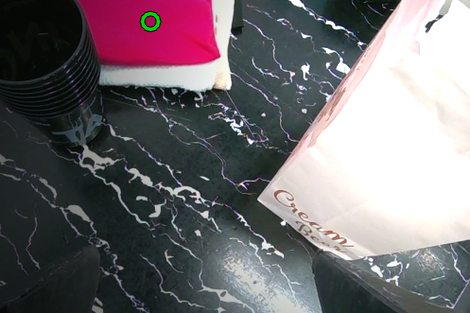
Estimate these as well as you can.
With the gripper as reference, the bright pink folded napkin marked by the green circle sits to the left.
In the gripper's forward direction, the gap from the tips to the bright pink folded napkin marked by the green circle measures three hundred two millimetres.
